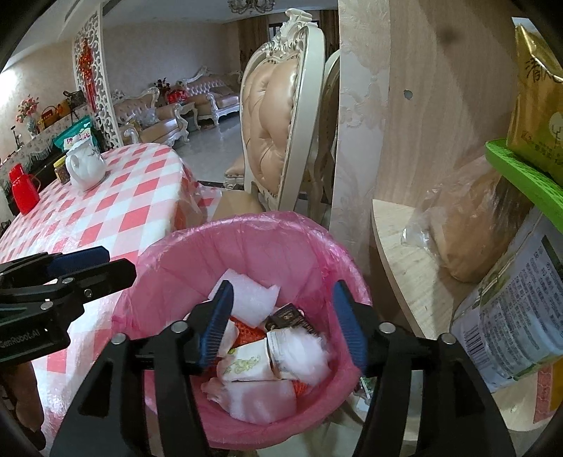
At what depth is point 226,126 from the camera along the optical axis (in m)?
3.534

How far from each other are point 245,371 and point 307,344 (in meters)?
0.084

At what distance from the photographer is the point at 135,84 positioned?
2.301 meters

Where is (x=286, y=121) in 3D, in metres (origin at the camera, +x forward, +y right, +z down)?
(0.373, 0.006, -0.208)

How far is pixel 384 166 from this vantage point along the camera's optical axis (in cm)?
22.2

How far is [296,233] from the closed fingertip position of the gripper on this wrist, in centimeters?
11.8

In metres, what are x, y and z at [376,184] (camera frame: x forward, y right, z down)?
(0.241, 0.112, -0.058)

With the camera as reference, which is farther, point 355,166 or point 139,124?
point 139,124

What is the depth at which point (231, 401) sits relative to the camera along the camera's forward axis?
8.16 inches

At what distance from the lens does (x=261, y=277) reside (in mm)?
315

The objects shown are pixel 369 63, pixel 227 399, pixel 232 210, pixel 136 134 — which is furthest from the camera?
pixel 136 134

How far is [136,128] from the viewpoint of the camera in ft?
6.856

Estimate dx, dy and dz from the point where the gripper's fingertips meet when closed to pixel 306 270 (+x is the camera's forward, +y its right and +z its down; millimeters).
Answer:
(136, 27, 11)

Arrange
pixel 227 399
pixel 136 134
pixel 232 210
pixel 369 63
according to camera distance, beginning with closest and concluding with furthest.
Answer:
pixel 369 63 < pixel 227 399 < pixel 232 210 < pixel 136 134

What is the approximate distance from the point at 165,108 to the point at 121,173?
2.931 m

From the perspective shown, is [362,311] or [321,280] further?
[321,280]

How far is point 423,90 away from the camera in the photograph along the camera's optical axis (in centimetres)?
14.6

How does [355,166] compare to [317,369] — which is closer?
[317,369]

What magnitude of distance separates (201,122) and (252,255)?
160.57 inches

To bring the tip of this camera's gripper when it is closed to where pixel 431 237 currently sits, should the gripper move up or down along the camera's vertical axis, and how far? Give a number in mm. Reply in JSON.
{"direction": "up", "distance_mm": 31}

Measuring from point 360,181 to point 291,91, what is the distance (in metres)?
0.227

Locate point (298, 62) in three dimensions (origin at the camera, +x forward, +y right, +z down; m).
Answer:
(0.335, 0.029, -0.340)

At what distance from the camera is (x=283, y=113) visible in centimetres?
37.2

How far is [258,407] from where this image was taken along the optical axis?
194 mm

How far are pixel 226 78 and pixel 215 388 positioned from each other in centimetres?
571.1

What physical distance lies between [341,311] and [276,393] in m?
0.196

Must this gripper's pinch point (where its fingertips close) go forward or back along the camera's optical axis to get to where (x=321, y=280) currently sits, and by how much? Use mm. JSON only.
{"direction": "forward", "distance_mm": 119}
